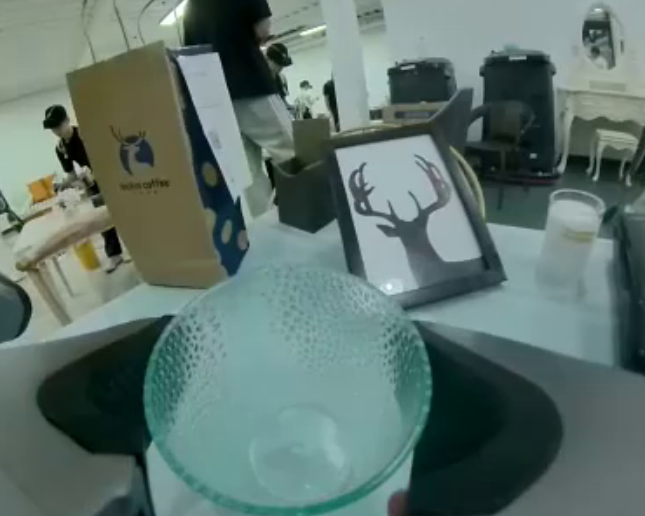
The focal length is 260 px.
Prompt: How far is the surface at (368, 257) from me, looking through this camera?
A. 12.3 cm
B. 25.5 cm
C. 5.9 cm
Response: B

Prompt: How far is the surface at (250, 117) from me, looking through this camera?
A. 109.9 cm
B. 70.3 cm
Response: A

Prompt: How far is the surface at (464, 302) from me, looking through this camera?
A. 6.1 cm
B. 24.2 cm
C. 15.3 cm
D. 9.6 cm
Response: B

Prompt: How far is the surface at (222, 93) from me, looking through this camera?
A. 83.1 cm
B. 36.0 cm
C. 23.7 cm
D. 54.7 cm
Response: C

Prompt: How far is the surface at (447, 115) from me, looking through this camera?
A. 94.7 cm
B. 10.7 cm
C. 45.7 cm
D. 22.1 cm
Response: A

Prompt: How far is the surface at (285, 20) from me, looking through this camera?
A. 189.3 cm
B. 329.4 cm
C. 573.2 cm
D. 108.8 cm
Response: B

